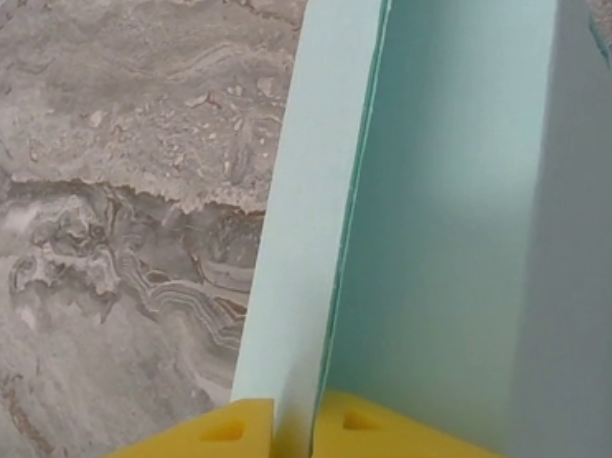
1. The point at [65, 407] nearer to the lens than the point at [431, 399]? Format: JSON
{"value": false}
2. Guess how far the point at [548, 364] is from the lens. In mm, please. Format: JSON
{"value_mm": 101}
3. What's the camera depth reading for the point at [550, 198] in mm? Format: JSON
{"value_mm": 96}
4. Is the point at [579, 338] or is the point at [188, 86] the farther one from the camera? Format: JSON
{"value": "point at [188, 86]"}
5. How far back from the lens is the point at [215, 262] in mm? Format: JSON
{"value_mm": 275}
